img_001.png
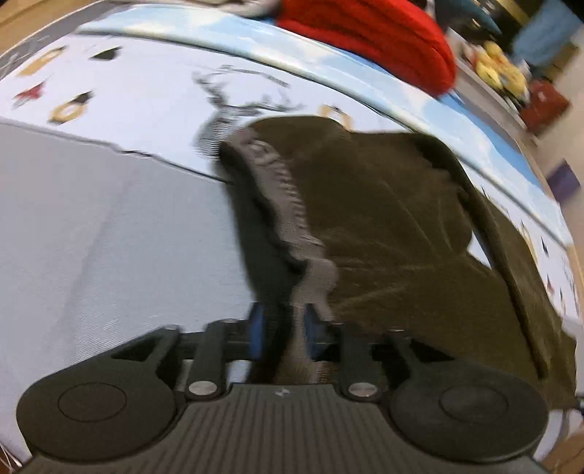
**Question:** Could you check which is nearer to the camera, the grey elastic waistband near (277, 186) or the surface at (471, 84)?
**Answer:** The grey elastic waistband near (277, 186)

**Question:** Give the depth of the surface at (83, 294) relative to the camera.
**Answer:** ~19 centimeters

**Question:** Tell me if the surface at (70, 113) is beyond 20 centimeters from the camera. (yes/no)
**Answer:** Yes

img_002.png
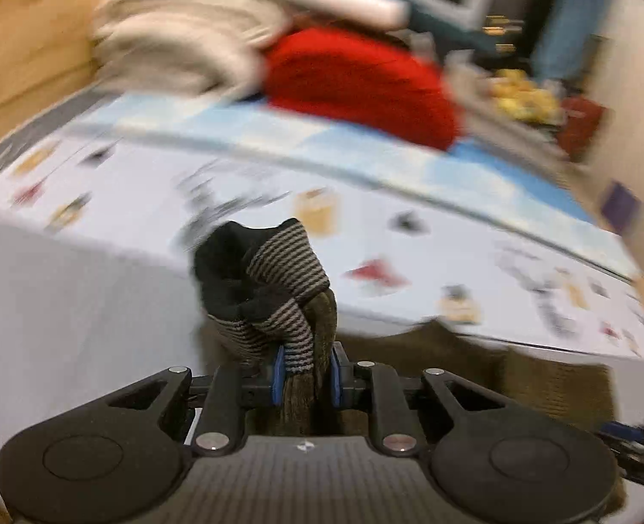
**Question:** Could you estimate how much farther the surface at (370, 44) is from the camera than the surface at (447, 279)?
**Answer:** ~23 centimeters

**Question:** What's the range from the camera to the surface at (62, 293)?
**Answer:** ~29 centimeters

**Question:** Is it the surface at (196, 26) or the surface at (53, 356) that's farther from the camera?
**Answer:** The surface at (196, 26)

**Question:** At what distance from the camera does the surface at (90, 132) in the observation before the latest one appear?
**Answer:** ~26 centimeters

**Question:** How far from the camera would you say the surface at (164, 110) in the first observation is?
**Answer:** ~31 centimeters

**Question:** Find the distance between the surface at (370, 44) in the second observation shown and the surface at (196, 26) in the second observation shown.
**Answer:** ~47 centimeters

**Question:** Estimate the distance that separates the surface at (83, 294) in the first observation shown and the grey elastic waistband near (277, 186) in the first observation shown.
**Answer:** ~22 centimeters

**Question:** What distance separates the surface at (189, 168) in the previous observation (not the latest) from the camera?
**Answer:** ~28 centimeters

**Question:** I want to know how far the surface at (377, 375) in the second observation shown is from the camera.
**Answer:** ~9 centimeters

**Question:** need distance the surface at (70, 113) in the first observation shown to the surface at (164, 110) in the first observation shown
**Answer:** ~15 centimeters

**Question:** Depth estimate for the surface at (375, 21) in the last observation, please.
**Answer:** ~68 centimeters

